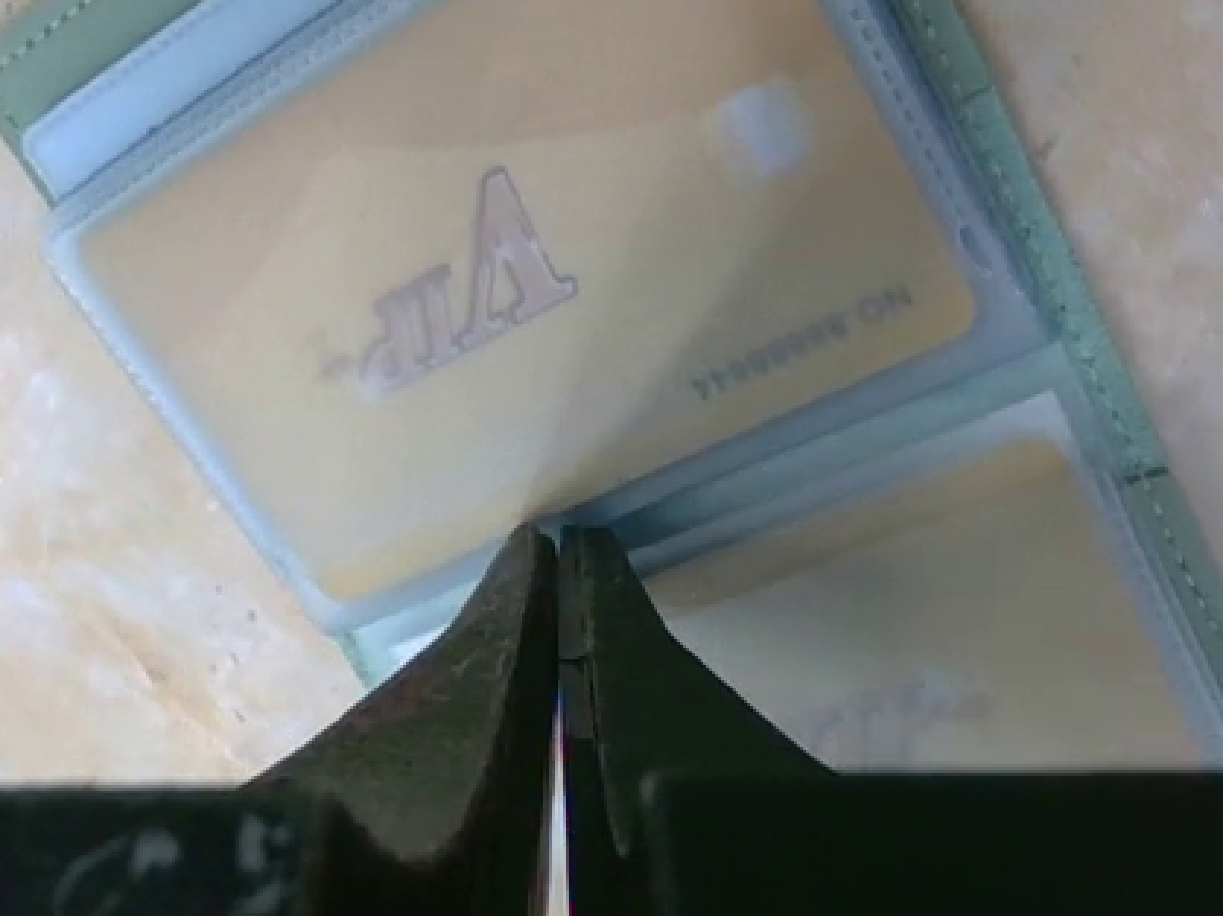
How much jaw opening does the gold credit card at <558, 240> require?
5.5 cm.

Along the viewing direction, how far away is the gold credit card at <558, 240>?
13.4 cm.

